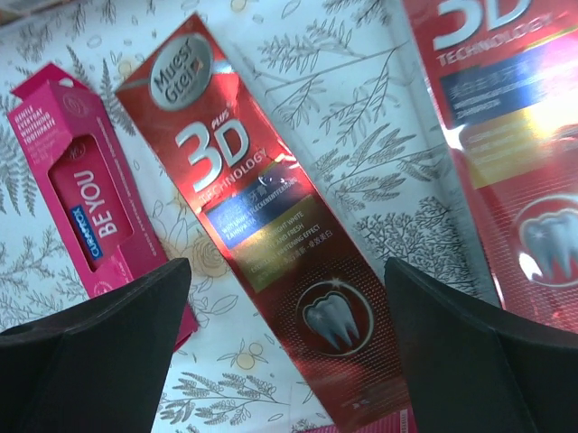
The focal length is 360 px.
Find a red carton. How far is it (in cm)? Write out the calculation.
Pixel: (312, 286)
Endpoints: (154, 53), (397, 410)
Span in pixels = sqrt((397 - 154)**2 + (410 - 53)**2) = 432 px
Real span ~ 19.2 cm
Depth = focal length * real span / span in pixels = 360 * 19.2 / 432 = 16.0 cm
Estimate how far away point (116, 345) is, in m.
0.09
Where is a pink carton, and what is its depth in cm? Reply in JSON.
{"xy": [60, 124], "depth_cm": 18.5}
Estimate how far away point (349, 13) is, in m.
0.17
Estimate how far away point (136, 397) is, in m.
0.10
